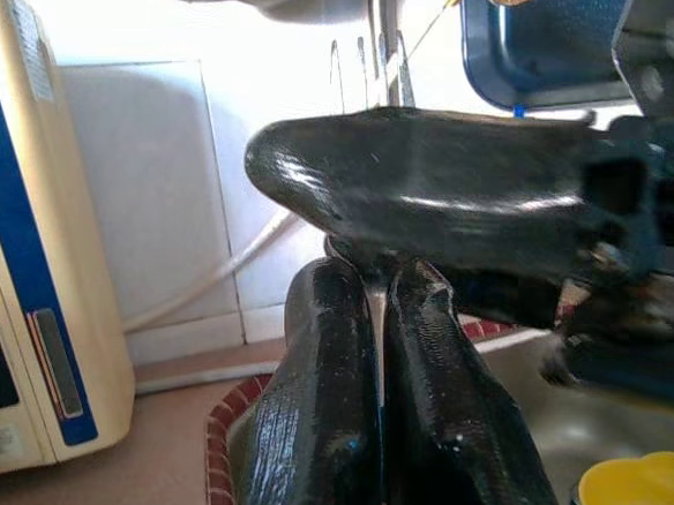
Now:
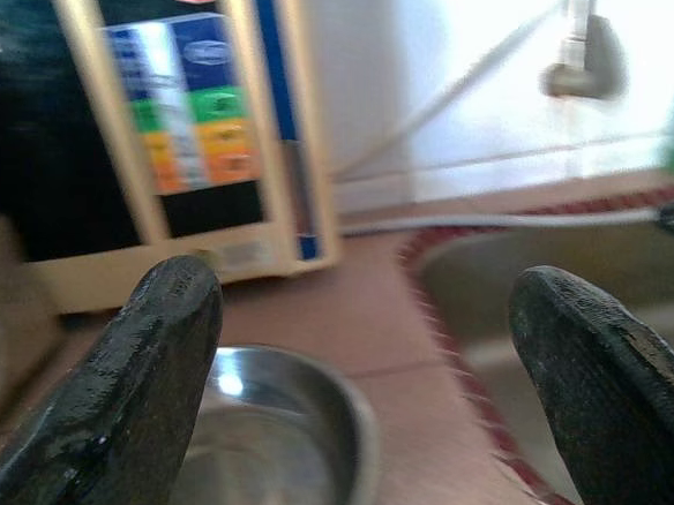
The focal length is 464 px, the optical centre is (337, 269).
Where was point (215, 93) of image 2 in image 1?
out of view
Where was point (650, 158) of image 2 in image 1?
hidden
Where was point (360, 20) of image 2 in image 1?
[174, 163]
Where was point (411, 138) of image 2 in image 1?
[239, 278]
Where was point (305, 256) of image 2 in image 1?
[69, 440]
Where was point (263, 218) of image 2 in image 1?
[5, 402]
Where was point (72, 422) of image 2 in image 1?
on the gripper
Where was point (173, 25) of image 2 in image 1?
out of view
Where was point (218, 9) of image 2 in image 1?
out of view
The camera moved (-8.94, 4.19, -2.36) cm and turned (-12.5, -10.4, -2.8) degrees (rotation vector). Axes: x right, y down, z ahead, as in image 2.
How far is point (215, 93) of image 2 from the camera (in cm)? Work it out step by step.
Match in image 1: out of view, so can't triangulate
Estimated depth ~ 28.9 cm
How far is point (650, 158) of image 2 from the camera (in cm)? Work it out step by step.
Match in image 1: hidden, so can't triangulate
Estimated depth ~ 52.8 cm
